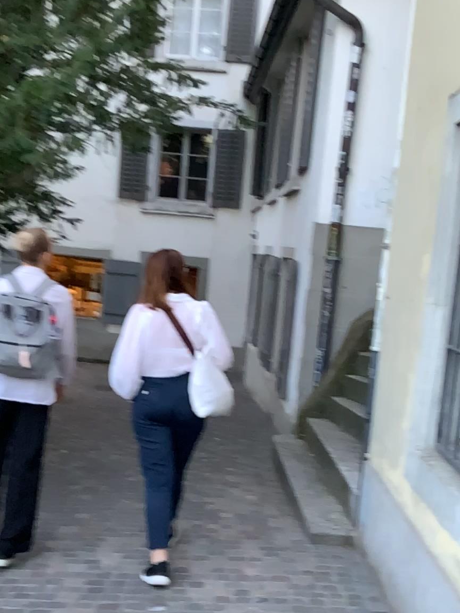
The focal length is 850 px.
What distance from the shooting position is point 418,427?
3.80m

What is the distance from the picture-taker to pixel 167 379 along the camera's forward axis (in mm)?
4210

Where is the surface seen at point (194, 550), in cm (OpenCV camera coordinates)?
(-19, 134, 457)

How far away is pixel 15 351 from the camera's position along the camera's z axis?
4167 millimetres

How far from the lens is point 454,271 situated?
358 centimetres

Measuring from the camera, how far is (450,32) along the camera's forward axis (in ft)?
12.5

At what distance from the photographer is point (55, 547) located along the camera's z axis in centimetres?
452

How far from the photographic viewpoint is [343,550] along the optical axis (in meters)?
4.67

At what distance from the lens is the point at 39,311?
4.29 meters

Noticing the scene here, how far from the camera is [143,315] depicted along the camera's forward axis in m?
4.23
